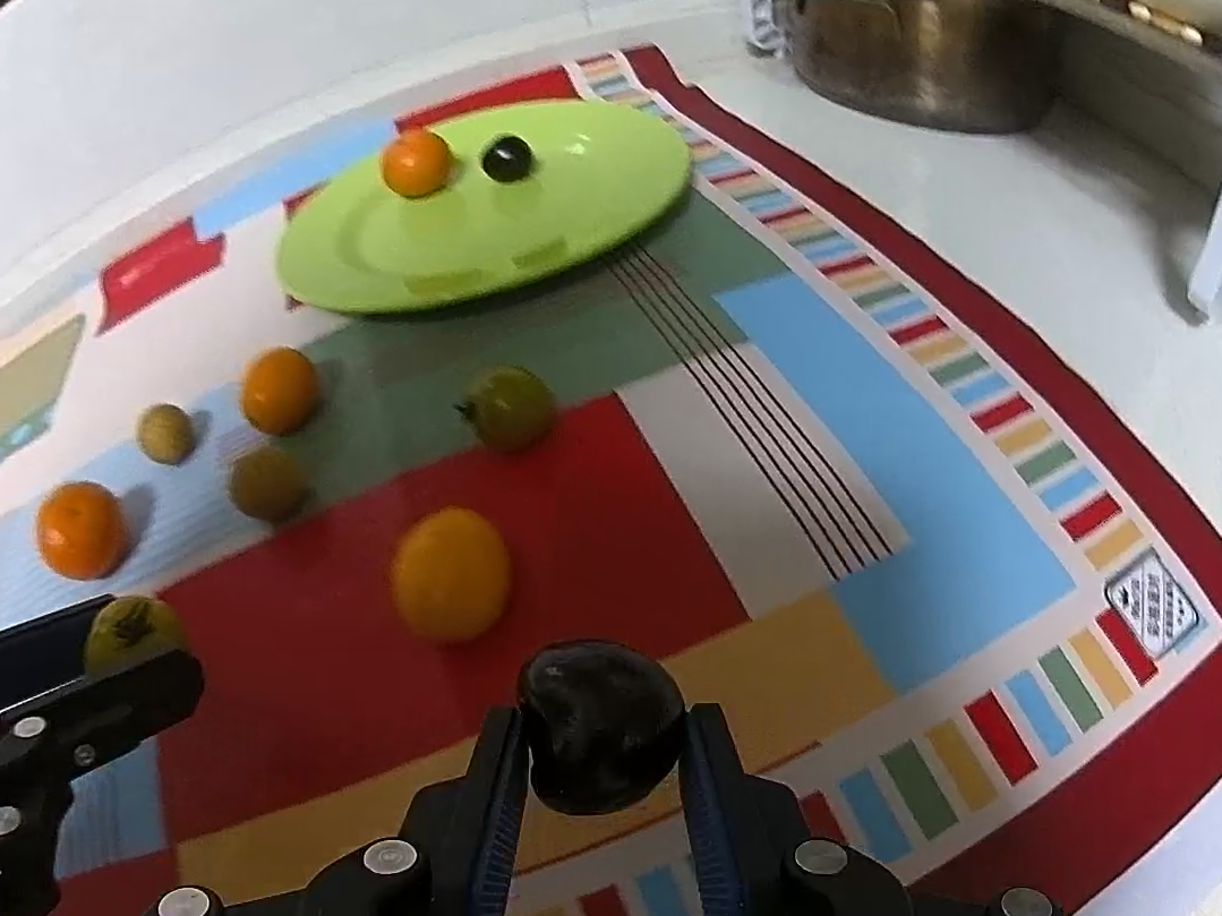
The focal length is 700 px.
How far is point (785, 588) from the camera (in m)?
0.189
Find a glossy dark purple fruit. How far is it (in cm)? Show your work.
Position in the image: (601, 711)
Edge pixels: (526, 736), (683, 714)
Apparent size = sqrt((683 - 526)^2 + (736 - 714)^2) = 159 px
True size: about 2.5 cm
Depth = focal length * true size / apparent size = 700 * 2.5 / 159 = 11.0 cm
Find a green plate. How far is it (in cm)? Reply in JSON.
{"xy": [362, 251], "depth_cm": 32.6}
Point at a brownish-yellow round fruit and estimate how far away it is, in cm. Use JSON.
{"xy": [267, 487], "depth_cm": 22.0}
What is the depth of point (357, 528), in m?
0.225
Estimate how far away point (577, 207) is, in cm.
31.4
